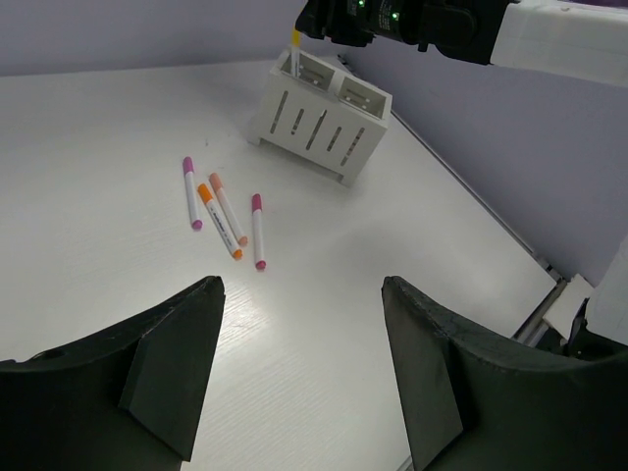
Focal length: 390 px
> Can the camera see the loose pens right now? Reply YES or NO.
YES
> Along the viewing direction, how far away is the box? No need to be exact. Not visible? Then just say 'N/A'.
approx. 23 inches
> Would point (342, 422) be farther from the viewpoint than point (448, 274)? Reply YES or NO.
NO
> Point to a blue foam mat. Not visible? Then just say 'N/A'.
N/A
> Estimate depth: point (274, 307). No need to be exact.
approx. 18 inches
